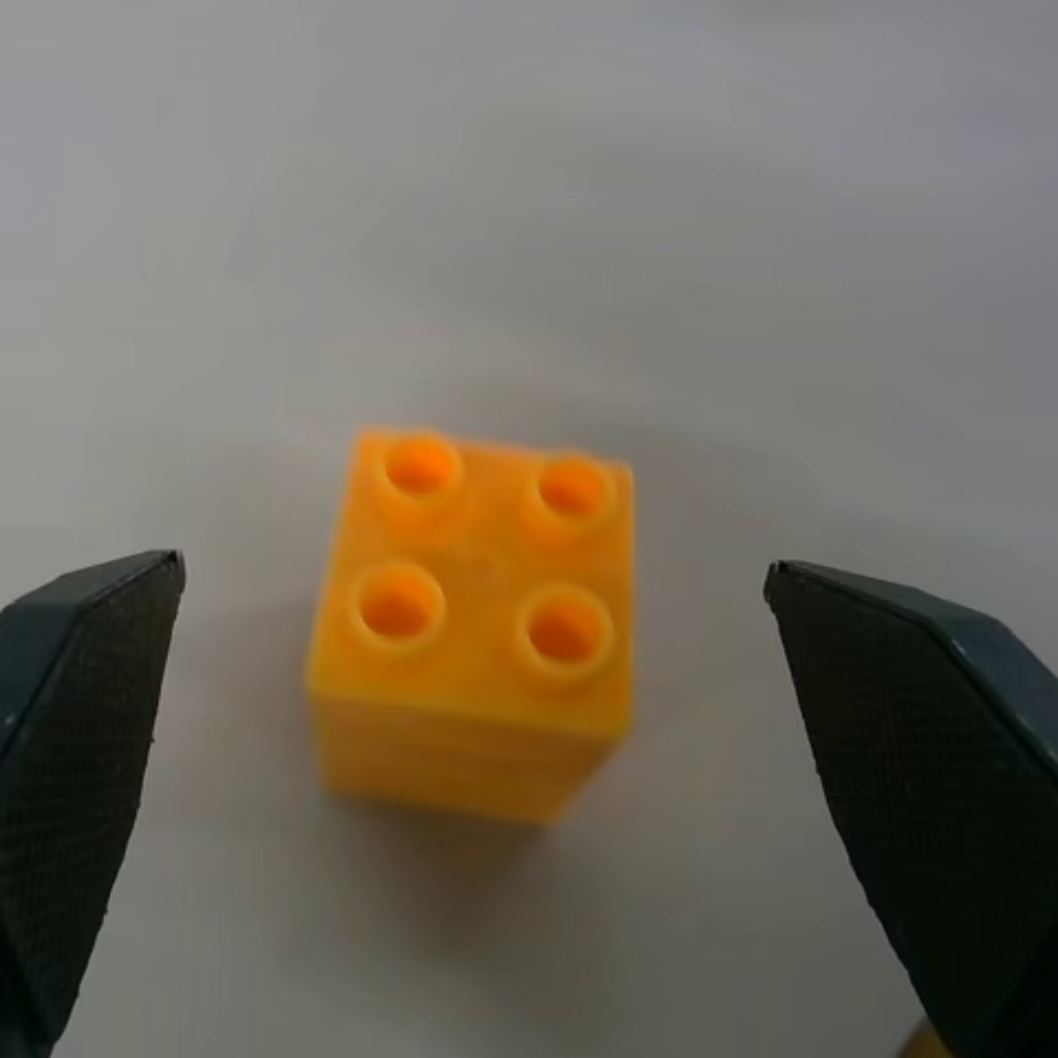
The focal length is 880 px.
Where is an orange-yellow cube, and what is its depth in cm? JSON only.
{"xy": [474, 624], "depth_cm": 9.0}
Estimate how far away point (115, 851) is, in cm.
7.9
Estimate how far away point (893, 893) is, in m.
0.075
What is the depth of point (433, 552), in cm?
9.5
